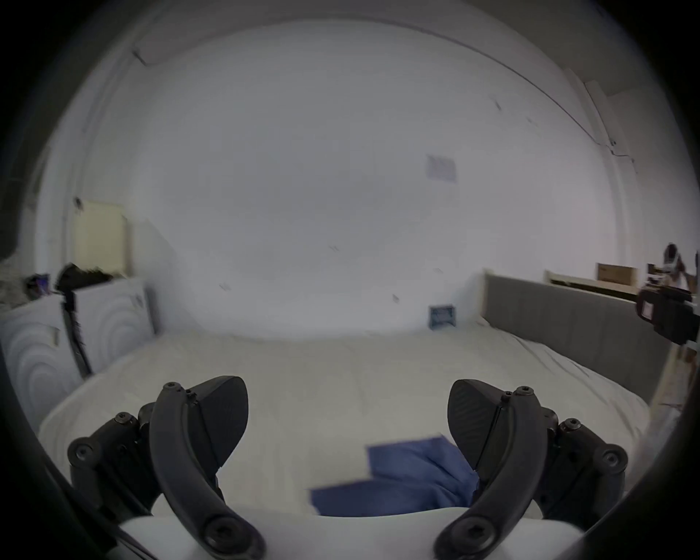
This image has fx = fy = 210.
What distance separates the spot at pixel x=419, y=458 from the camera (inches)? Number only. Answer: 12.9
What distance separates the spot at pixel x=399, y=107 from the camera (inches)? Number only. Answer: 40.5
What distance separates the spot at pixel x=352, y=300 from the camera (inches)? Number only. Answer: 45.4
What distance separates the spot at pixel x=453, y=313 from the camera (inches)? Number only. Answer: 48.2
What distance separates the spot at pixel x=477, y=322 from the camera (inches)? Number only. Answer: 45.3
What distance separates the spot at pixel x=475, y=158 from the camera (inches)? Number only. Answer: 44.3
